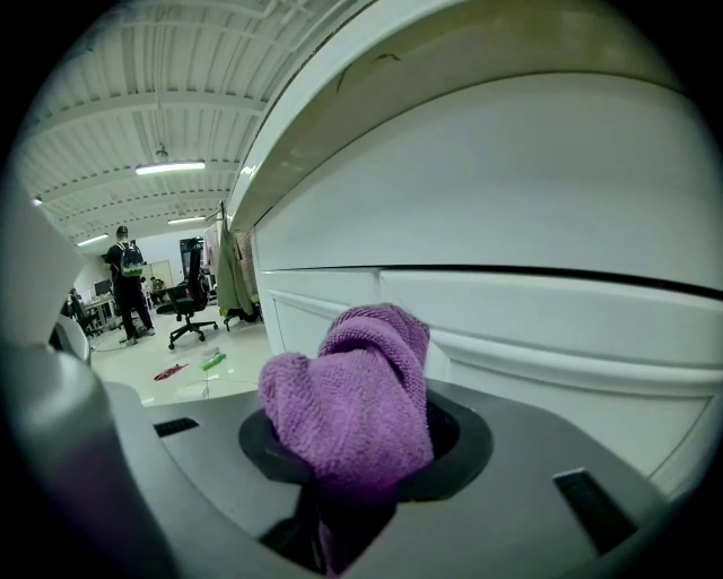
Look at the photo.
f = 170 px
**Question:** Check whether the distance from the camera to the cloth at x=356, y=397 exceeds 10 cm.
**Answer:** no

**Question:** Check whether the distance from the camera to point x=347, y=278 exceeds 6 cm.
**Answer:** yes

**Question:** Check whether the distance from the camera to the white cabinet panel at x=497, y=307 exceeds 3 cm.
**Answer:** yes

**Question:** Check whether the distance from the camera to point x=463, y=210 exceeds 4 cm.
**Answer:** yes

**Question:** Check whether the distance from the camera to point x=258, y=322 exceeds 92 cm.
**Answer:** yes

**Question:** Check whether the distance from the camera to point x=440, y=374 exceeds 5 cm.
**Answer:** yes

